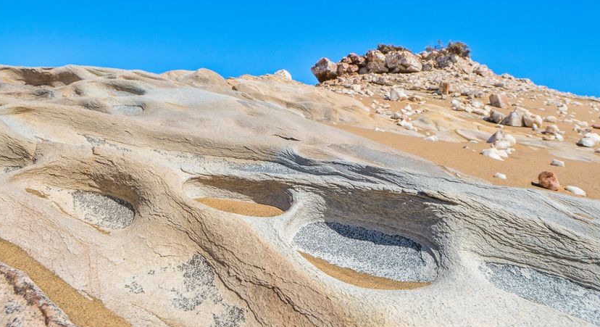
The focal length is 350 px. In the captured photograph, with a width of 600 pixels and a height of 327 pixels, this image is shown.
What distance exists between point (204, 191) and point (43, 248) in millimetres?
1505

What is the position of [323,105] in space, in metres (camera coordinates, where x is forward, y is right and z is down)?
(9.07, 0.61, -1.52)

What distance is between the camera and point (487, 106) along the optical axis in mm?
12378

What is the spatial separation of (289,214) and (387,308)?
1.25 m

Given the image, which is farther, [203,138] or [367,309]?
[203,138]

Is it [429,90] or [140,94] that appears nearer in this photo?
[140,94]

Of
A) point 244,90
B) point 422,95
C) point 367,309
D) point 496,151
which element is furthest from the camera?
point 422,95

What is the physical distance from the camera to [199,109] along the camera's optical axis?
5.76 meters

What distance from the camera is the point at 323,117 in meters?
8.68

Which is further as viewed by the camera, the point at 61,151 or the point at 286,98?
the point at 286,98

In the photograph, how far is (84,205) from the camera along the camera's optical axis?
10.8 feet

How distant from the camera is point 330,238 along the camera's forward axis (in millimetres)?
3234

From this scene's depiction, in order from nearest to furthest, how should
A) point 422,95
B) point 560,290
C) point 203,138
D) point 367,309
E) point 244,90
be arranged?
point 367,309 → point 560,290 → point 203,138 → point 244,90 → point 422,95

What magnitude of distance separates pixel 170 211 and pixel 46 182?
4.92ft

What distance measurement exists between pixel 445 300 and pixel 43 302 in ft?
7.41

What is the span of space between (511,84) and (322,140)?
17.8m

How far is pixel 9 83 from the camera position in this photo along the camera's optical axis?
30.3ft

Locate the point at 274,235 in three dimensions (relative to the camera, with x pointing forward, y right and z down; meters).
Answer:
(2.66, -0.20, 0.54)

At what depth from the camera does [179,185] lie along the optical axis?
10.1ft

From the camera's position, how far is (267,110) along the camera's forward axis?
234 inches

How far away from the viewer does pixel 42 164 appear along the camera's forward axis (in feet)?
10.7

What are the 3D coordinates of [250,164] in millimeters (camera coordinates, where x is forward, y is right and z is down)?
(4080, -584, 14)

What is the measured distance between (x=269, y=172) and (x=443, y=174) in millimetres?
1794
